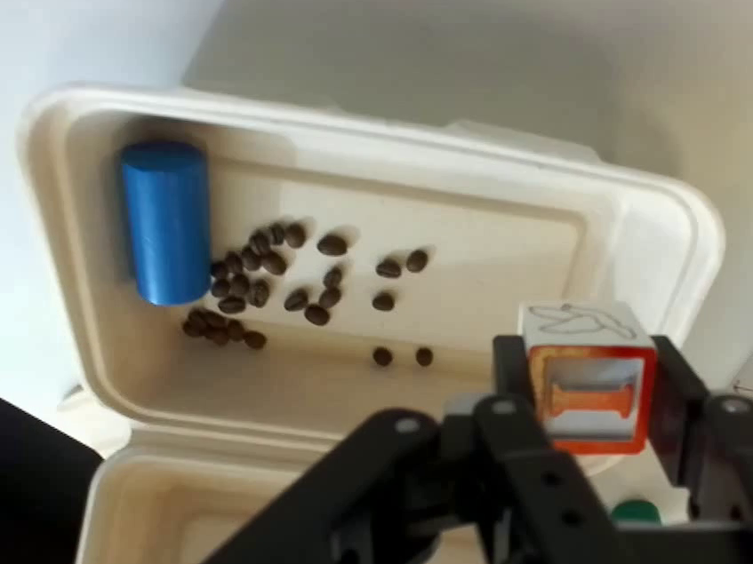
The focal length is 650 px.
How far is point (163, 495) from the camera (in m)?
0.315
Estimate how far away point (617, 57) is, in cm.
23.6
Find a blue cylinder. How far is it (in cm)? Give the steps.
Pixel: (164, 164)
Endpoints: (162, 141), (175, 304)
Size in the image = √((175 − 162)² + (304 − 141)²) = 164 px
Real size ≈ 6.5 cm
Distance from the camera = focal length × real size / size in the image = 650 × 6.5 / 164 = 25.8 cm
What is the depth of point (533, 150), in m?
0.206
